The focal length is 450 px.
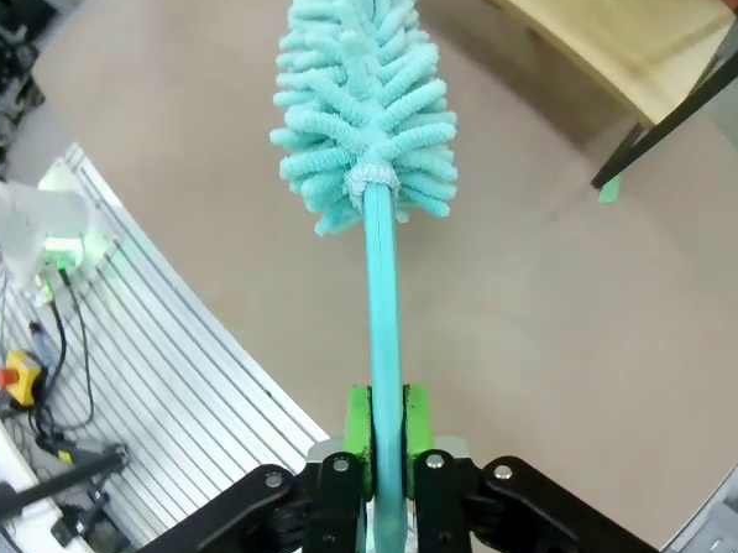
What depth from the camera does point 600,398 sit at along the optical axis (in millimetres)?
413

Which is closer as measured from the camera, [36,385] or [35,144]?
[36,385]

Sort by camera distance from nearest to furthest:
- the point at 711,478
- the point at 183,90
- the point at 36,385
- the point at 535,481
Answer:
1. the point at 535,481
2. the point at 711,478
3. the point at 183,90
4. the point at 36,385

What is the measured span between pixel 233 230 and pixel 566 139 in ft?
1.276

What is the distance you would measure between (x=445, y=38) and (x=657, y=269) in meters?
0.342

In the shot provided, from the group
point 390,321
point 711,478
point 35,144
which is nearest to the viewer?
point 390,321

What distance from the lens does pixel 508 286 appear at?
1.448 feet

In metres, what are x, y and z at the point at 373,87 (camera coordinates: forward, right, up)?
(0.152, 0.002, 0.068)

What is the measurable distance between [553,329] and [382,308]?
34.8 cm

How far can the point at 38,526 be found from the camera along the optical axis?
1.893ft

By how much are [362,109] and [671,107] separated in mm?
262

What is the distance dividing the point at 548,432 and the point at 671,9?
1.366 ft

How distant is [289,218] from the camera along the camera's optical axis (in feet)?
1.635

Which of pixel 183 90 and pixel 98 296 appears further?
pixel 98 296

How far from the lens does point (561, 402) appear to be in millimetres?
422

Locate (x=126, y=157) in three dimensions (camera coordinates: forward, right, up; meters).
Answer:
(0.556, -0.338, 0.169)

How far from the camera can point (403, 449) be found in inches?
4.80

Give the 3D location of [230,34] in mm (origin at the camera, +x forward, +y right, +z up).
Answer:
(527, -182, 327)

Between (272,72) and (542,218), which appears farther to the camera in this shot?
(272,72)

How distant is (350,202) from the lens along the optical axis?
16.2cm

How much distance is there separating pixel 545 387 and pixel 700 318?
0.191m

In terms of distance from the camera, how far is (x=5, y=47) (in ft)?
4.865

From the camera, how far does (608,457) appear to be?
0.406 meters
